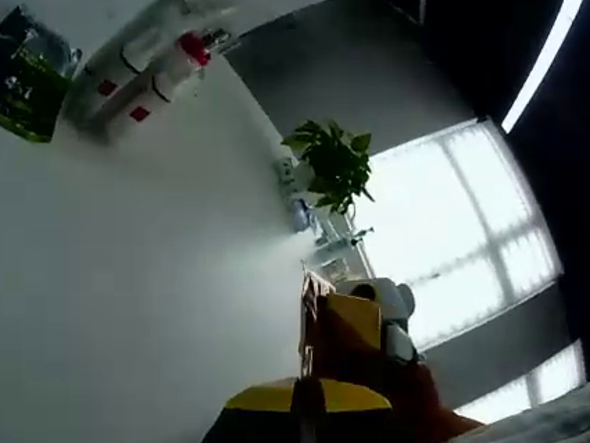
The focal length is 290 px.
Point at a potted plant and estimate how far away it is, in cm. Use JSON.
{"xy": [333, 156], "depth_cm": 102.3}
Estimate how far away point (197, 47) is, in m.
0.212
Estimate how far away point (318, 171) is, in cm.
103.5
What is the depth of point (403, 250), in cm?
229.1
